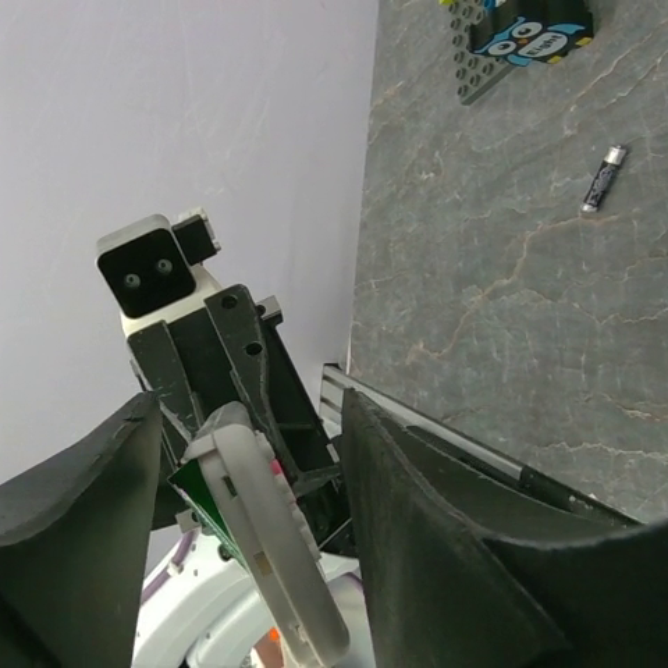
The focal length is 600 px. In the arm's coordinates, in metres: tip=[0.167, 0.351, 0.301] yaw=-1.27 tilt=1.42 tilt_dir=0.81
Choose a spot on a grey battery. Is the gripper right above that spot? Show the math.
Grey battery: at (600, 184)
Going straight down, the gripper lands: right of the picture
Gap right in the picture ≈ -0.137 m
Gap up in the picture ≈ 0.149 m
Picture right, in the arm's axes = (cos(yaw), sin(yaw)) = (cos(-1.27), sin(-1.27)) = (0.296, -0.955)
Picture up, in the arm's axes = (-sin(yaw), cos(yaw)) = (0.955, 0.296)
Move = gap right · picture right + gap up · picture up = -0.137 · (0.296, -0.955) + 0.149 · (0.955, 0.296) = (0.102, 0.175) m
New position = tip + move = (0.167, 0.351) + (0.102, 0.175) = (0.269, 0.526) m
Length of the move = √(0.102² + 0.175²) = 0.203 m
Lined up (within 0.02 m)? 0.203 ≥ 0.02, so no
